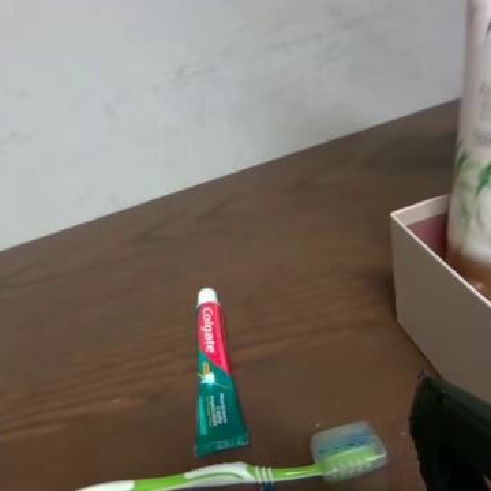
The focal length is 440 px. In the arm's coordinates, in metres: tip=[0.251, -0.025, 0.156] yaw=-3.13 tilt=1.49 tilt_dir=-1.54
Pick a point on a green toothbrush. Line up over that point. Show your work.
Green toothbrush: pixel (349, 454)
Spot straight below the gripper: below the image
Error right in the image ≈ 0.047 m
Error up in the image ≈ 0.080 m
Image right, in the arm's axes = (cos(yaw), sin(yaw)) = (cos(-3.13), sin(-3.13)) = (-1.000, -0.012)
Image up, in the arm's axes = (-sin(yaw), cos(yaw)) = (0.012, -1.000)
Move = error right × image right + error up × image up = 0.047 × (-1.000, -0.012) + 0.080 × (0.012, -1.000) = (-0.046, -0.081) m
Goal = tip + move = (0.251, -0.025) + (-0.046, -0.081) = (0.205, -0.106) m
Length of the move = √((-0.046)² + (-0.081)²) = 0.093 m
Lined up to begin with (within 0.02 m)? 0.093 ≥ 0.02, so no
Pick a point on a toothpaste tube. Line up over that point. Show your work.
Toothpaste tube: pixel (222, 435)
Spot straight below the gripper: below the image
Error right in the image ≈ -0.023 m
Error up in the image ≈ 0.110 m
Image right, in the arm's axes = (cos(yaw), sin(yaw)) = (cos(-3.13), sin(-3.13)) = (-1.000, -0.012)
Image up, in the arm's axes = (-sin(yaw), cos(yaw)) = (0.012, -1.000)
Move = error right × image right + error up × image up = -0.023 × (-1.000, -0.012) + 0.110 × (0.012, -1.000) = (0.024, -0.110) m
Goal = tip + move = (0.251, -0.025) + (0.024, -0.110) = (0.275, -0.135) m
Length of the move = √(0.024² + (-0.110)²) = 0.113 m
Lined up to begin with (within 0.02 m)? 0.113 ≥ 0.02, so no
